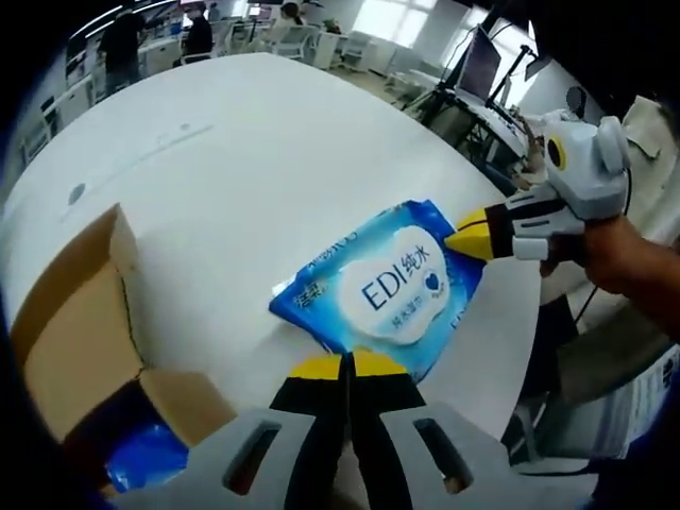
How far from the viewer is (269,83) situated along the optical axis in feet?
1.267

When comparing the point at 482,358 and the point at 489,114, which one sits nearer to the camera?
the point at 482,358

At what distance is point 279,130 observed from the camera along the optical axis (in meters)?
0.284

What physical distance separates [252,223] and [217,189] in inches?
2.48

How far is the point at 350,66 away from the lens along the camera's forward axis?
316.8 cm

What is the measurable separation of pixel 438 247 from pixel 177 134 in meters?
0.378

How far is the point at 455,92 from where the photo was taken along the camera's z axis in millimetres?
433

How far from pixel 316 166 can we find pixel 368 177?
0.069 meters

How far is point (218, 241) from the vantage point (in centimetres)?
17.3

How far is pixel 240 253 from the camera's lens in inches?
6.90

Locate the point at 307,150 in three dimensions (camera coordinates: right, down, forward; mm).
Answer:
(-54, -137, 274)

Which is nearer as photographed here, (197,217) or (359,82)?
(197,217)

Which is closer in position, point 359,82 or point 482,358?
point 482,358

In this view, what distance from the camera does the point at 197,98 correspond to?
29.0 centimetres

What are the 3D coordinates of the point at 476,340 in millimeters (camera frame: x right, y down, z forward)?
(139, 95, 202)

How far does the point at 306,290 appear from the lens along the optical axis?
0.410 ft

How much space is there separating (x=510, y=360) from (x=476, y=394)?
0.260 feet

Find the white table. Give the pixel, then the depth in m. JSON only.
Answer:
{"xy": [234, 181], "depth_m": 0.212}
